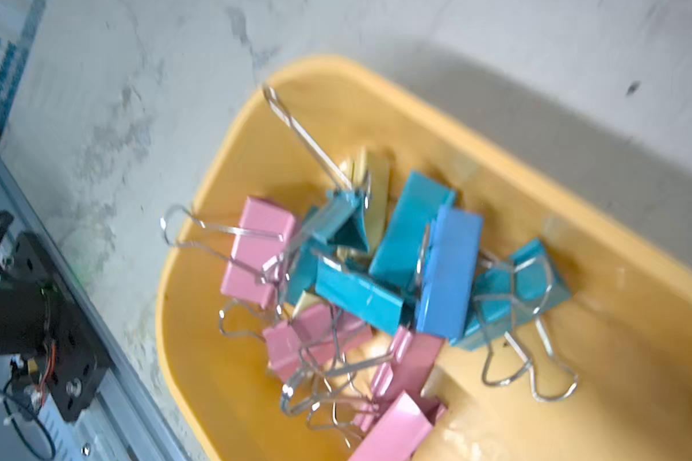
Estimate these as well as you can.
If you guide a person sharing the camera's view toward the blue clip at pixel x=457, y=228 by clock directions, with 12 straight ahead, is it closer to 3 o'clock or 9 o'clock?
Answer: 3 o'clock.
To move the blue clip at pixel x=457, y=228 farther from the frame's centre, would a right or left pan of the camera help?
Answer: Left.
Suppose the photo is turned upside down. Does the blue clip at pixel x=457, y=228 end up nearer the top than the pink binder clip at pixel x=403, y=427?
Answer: No.
